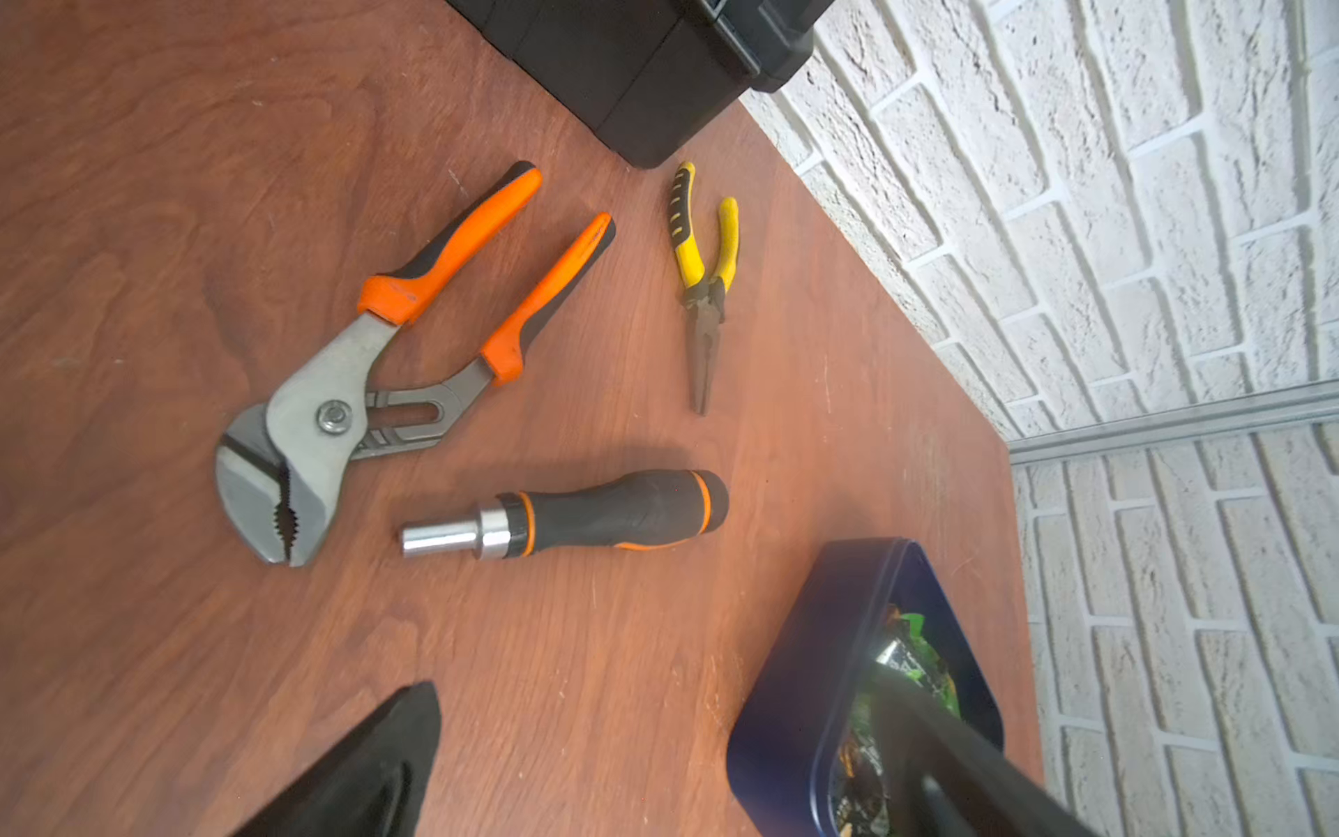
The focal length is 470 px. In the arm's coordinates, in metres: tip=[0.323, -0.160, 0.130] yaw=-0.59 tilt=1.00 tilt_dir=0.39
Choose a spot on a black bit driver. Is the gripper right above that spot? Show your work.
Black bit driver: pixel (579, 515)
Going straight down, the gripper lands at: (459, 647)
Gap right in the image ≈ 0.035 m
Gap up in the image ≈ 0.047 m
Image right, in the arm's axes = (cos(yaw), sin(yaw)) = (cos(-0.59), sin(-0.59)) = (0.831, -0.556)
Image up, in the arm's axes = (-sin(yaw), cos(yaw)) = (0.556, 0.831)
Move = gap right × image right + gap up × image up = 0.035 × (0.831, -0.556) + 0.047 × (0.556, 0.831) = (0.055, 0.020) m
Target = tip + move = (0.323, -0.160) + (0.055, 0.020) = (0.378, -0.140) m
Distance to move = √(0.055² + 0.020²) = 0.059 m
Lined up (within 0.02 m)? 0.059 ≥ 0.02, so no
